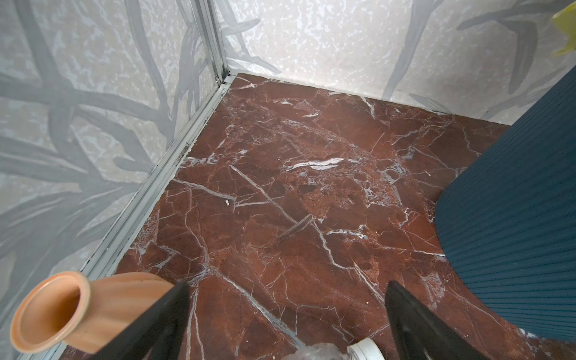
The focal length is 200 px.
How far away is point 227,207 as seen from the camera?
0.292 meters

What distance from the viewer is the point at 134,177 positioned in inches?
13.53

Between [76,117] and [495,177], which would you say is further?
[76,117]

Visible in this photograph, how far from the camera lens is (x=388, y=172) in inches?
13.02

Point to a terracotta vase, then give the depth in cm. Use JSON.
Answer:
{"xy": [77, 312], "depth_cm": 11.7}

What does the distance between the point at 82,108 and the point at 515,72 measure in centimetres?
67.0

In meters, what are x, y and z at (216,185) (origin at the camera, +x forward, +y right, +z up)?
(0.310, -0.108, -0.008)

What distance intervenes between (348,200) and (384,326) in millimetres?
148

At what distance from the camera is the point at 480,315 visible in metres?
0.233

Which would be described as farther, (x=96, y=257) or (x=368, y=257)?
(x=96, y=257)

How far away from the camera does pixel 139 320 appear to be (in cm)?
7.0

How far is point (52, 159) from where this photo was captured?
0.235 m

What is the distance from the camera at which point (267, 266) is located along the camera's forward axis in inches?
10.01

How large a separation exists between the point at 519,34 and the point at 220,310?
0.573m

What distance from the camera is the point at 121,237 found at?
0.303 metres

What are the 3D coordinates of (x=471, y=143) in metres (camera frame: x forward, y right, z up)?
(0.368, 0.337, 0.062)

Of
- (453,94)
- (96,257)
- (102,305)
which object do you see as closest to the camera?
(102,305)

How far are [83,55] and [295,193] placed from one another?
1.013 ft
